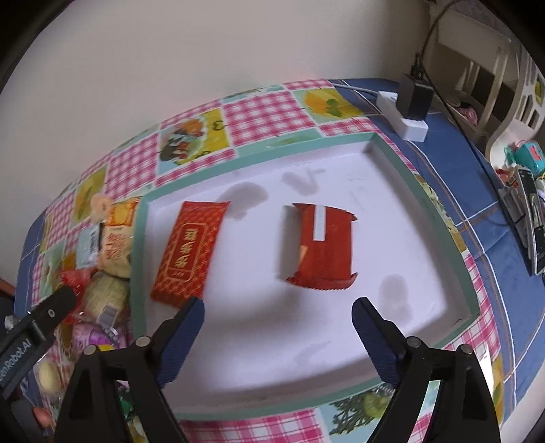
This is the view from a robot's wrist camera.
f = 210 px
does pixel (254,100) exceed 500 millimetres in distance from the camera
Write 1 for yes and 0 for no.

0

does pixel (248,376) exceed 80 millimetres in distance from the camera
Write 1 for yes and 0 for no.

1

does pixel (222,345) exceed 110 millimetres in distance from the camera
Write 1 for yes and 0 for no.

1

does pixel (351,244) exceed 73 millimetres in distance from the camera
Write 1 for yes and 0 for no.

1

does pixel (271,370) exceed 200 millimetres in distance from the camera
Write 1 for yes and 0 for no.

0

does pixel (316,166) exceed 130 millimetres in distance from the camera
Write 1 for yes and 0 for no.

1

